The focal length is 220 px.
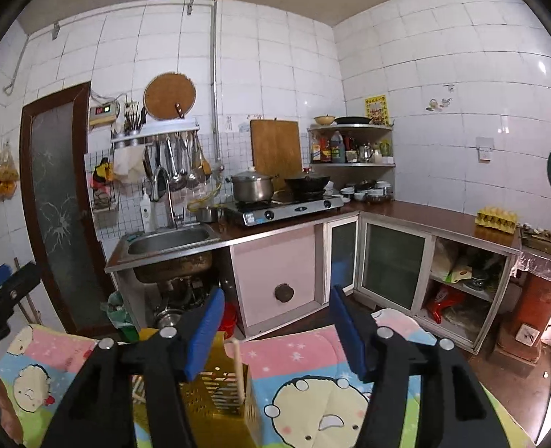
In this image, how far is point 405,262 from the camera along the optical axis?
1196 millimetres

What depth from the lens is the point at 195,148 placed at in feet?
4.452

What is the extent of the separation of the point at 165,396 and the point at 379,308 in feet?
5.521

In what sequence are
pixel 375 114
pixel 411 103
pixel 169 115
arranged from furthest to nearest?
pixel 375 114 → pixel 411 103 → pixel 169 115

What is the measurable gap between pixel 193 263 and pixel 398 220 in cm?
116.7

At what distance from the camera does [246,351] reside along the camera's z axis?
0.356 metres

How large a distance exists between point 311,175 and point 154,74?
132.9 cm

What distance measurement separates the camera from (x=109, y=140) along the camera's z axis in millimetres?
1080

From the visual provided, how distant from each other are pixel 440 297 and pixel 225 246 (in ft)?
4.442

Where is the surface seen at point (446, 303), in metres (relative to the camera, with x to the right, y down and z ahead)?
(1.070, 0.486, 1.029)

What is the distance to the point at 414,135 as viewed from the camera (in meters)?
1.444

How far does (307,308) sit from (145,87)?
1.894 metres

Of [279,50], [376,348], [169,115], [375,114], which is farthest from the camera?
[375,114]

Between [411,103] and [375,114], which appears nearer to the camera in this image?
[411,103]

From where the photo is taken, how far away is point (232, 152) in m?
1.535

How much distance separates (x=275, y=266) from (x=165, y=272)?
0.609m

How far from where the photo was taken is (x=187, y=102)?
50.58 inches

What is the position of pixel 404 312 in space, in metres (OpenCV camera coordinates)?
(0.850, 0.572, 1.210)

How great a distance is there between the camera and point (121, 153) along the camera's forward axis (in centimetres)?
103.1

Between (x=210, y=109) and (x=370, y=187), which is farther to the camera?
(x=370, y=187)

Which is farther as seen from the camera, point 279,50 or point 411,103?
point 279,50

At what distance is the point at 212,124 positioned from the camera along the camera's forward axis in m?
1.420

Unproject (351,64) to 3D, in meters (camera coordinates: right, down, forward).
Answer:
(0.762, -1.619, 1.753)
